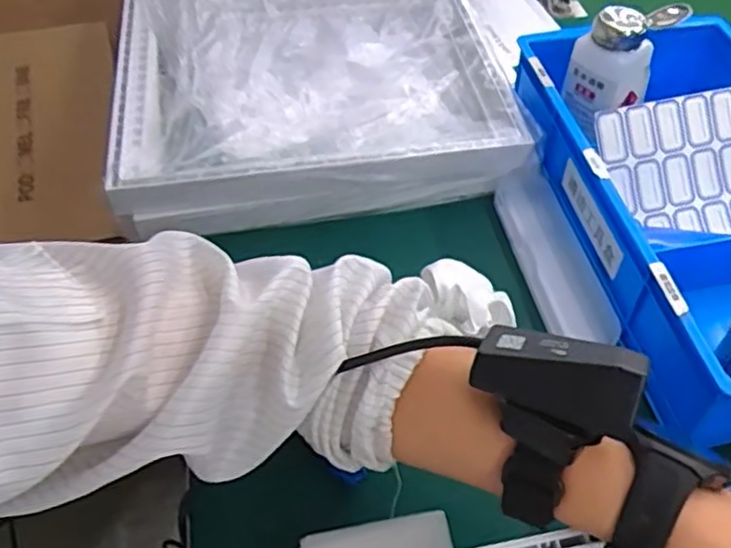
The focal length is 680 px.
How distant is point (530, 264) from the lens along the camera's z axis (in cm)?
48.6

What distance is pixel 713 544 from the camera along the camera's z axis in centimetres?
26.8

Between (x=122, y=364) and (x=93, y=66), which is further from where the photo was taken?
(x=93, y=66)

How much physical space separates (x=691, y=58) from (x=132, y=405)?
55.2 centimetres

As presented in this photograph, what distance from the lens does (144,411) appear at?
0.973 feet

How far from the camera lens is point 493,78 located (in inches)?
22.70

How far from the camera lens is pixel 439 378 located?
1.030 ft

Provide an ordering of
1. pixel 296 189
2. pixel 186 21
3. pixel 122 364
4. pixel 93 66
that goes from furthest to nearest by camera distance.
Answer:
pixel 93 66
pixel 186 21
pixel 296 189
pixel 122 364

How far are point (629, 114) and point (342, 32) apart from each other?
0.306 metres

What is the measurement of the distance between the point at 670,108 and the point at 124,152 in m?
0.425

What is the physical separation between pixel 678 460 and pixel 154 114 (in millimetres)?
503

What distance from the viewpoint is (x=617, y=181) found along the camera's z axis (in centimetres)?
51.4

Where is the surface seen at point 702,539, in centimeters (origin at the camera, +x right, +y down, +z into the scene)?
(13.7, 10.8, 26.9)

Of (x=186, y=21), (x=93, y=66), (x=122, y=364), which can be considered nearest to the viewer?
(x=122, y=364)

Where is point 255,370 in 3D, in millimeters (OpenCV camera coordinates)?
(-52, 46, 334)

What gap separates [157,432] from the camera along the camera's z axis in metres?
0.296

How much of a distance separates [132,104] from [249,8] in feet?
0.546

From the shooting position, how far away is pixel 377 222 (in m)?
0.556

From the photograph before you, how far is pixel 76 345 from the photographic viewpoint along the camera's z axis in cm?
27.9

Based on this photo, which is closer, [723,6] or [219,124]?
[219,124]

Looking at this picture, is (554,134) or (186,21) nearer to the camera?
(554,134)

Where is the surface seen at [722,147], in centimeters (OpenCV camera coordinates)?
(28.4, -10.1, 51.3)
